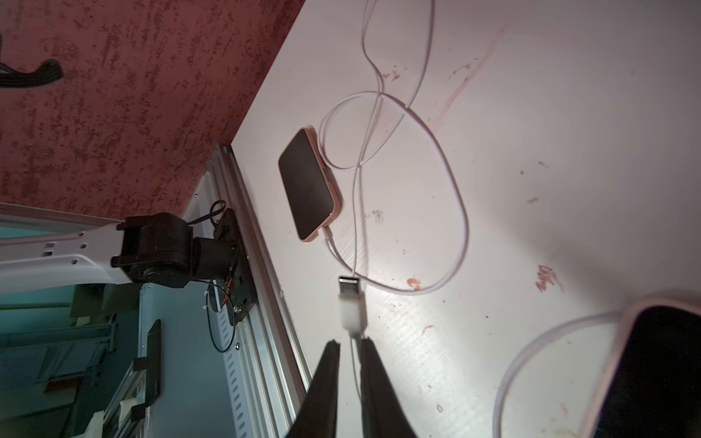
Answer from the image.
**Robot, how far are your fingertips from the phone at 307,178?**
That's about 25.6 centimetres.

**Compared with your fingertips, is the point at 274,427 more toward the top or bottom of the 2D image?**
The point at 274,427 is closer to the bottom edge than the fingertips.

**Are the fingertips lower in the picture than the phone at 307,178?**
Yes.

